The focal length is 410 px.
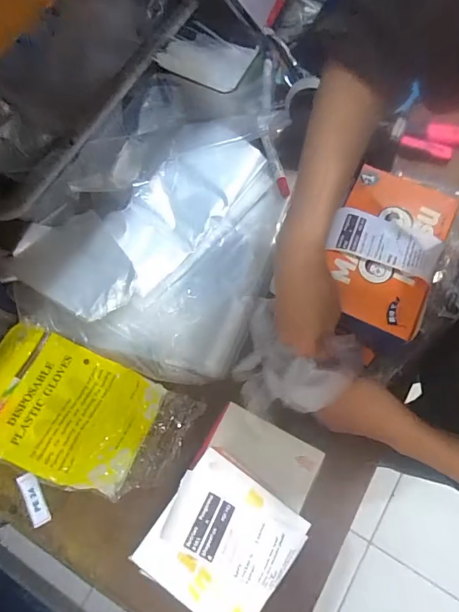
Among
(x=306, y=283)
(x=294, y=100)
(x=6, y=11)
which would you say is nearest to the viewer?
(x=6, y=11)

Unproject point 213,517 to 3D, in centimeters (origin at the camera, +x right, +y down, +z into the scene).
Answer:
(-1.3, 17.5, 33.5)

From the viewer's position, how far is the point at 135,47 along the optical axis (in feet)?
1.818

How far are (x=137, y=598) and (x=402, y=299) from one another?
406 millimetres

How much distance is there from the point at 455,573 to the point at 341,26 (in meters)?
1.374

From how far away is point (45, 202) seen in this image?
534 millimetres

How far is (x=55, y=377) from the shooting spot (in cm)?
49.4

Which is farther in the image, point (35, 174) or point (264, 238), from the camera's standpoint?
point (264, 238)

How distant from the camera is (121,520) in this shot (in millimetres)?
443

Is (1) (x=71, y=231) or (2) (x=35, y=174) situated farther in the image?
(1) (x=71, y=231)

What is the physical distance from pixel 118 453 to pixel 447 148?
1.959 feet

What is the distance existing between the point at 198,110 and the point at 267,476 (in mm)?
478

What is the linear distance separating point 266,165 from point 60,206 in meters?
0.283

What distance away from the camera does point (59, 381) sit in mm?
493

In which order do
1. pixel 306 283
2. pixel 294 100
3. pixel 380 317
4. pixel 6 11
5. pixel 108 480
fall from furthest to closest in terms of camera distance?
pixel 294 100 → pixel 108 480 → pixel 380 317 → pixel 306 283 → pixel 6 11

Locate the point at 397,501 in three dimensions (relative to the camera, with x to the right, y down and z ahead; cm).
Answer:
(49.7, 57.8, 119.2)

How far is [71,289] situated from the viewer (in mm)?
494

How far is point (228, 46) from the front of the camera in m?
0.578

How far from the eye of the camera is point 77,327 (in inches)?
19.87

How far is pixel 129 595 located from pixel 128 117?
57.3 cm

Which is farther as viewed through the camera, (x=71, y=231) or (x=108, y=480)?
(x=71, y=231)

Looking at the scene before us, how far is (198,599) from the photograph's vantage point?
12.89 inches

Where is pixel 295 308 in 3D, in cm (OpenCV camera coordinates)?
(5.7, 0.2, 34.7)
